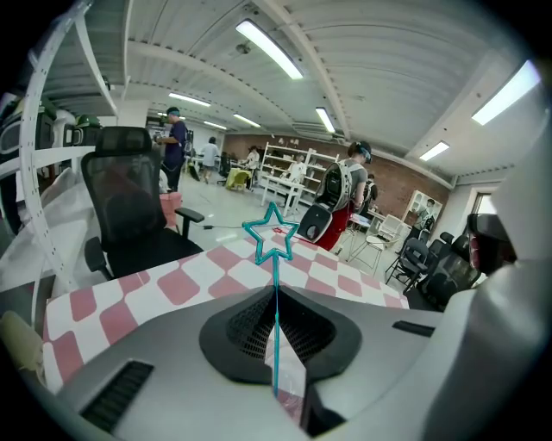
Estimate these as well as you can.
In this photo, of the point at (x=247, y=164) and the point at (x=261, y=133), the more distant one is the point at (x=261, y=133).
Comparing the point at (x=219, y=214) and the point at (x=316, y=146), the smaller distance from the camera belongs to the point at (x=219, y=214).
In this image, the depth of the point at (x=312, y=247) is roughly 0.50 meters.
The direct distance between the point at (x=247, y=164) and the point at (x=278, y=100) works out to 2.14 meters.
Along the camera's viewing axis, the point at (x=390, y=158) is 3.00 meters out.
In camera coordinates, the point at (x=278, y=100) has a depth of 2.83 meters.
The direct distance between the point at (x=316, y=146) and the point at (x=312, y=247) works out to 4.88 meters.
